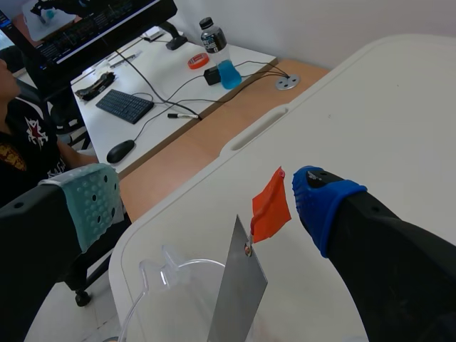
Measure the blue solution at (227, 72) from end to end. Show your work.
Physical size ≈ 8.6 cm
Edges: (222, 62), (234, 87)
Apparent size = sqrt((234 - 222)^2 + (87 - 62)^2) = 28 px
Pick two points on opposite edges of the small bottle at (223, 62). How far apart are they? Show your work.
Physical size ≈ 21.9 cm
Edges: (205, 19), (234, 88)
Apparent size = sqrt((234 - 205)^2 + (88 - 19)^2) = 75 px
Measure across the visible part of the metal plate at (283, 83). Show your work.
Physical size ≈ 7.2 cm
Edges: (276, 85), (300, 79)
Apparent size = sqrt((300 - 276)^2 + (85 - 79)^2) = 25 px
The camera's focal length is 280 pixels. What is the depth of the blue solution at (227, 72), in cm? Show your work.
Distance from the camera = focal length * physical size / apparent size = 280 * 8.6 / 28 = 86.0 cm
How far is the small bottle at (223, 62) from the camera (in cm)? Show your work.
Distance from the camera = focal length * physical size / apparent size = 280 * 21.9 / 75 = 81.8 cm
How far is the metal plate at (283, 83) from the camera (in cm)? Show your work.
Distance from the camera = focal length * physical size / apparent size = 280 * 7.2 / 25 = 80.6 cm
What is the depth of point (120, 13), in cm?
101.3
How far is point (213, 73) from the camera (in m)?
0.938
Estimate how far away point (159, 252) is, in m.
0.321
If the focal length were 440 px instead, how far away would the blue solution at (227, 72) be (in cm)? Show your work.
Distance from the camera = focal length * physical size / apparent size = 440 * 8.6 / 28 = 135.1 cm
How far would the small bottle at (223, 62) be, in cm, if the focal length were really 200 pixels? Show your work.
Distance from the camera = focal length * physical size / apparent size = 200 * 21.9 / 75 = 58.4 cm
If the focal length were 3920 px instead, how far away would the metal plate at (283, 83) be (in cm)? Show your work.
Distance from the camera = focal length * physical size / apparent size = 3920 * 7.2 / 25 = 1129.0 cm
